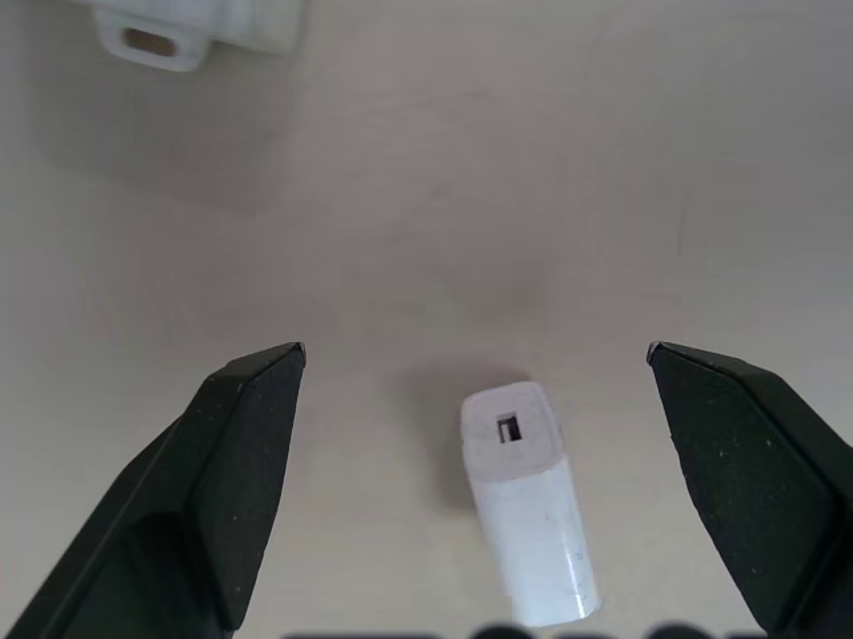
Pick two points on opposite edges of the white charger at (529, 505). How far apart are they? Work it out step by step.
Actual size: about 2.3 cm
Endpoints: (480, 519), (574, 493)
Apparent size = sqrt((574 - 480)^2 + (519 - 493)^2) = 98 px
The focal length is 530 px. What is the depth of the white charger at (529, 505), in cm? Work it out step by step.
Depth = focal length * actual size / apparent size = 530 * 2.3 / 98 = 12.4 cm
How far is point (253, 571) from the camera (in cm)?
7.5
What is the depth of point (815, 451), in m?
0.063
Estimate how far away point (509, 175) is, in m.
0.126
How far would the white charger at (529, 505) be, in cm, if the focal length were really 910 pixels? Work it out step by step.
Depth = focal length * actual size / apparent size = 910 * 2.3 / 98 = 21.4 cm
